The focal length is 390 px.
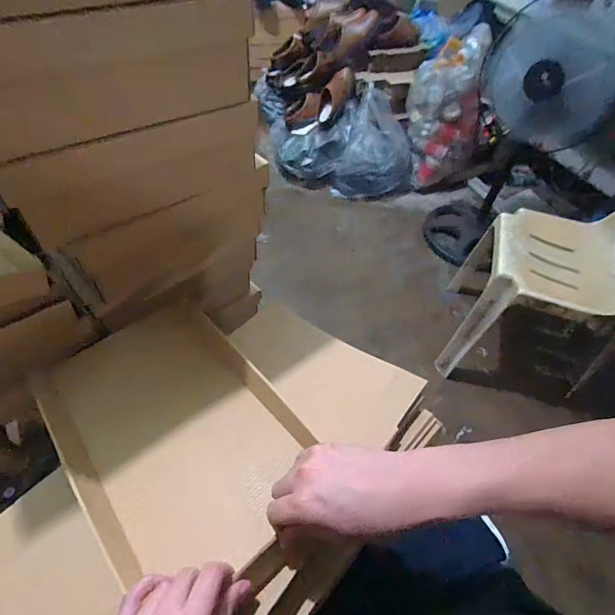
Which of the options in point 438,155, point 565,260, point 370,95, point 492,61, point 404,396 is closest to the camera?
point 404,396

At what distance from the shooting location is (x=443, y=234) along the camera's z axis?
1.596 m

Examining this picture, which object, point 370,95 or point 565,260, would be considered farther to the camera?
point 370,95

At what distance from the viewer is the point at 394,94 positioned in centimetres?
162.8

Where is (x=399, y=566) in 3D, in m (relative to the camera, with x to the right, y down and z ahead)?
(0.114, 0.323, 0.481)

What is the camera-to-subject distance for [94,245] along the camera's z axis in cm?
63.3

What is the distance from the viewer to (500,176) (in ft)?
5.547

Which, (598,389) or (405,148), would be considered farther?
(405,148)

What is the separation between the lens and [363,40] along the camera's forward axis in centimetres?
154.3

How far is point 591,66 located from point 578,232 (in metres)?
0.514

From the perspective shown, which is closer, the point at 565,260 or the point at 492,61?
the point at 565,260

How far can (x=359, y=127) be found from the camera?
1.596 meters

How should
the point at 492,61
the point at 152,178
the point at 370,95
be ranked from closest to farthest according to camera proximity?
the point at 152,178, the point at 492,61, the point at 370,95

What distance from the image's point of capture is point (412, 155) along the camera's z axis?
1725 mm

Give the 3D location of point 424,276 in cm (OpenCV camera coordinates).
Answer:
(47.2, -12.7, 155.3)

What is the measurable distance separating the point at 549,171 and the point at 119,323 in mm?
1859

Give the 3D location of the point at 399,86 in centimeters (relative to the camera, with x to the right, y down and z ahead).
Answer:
(38.6, -92.5, 160.9)

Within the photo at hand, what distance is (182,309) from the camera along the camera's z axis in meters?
0.725

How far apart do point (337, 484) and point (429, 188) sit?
5.733ft

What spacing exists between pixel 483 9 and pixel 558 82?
0.730 meters

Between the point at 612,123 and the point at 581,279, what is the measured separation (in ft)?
2.203

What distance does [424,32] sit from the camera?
64.48 inches

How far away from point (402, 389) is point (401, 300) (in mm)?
1047
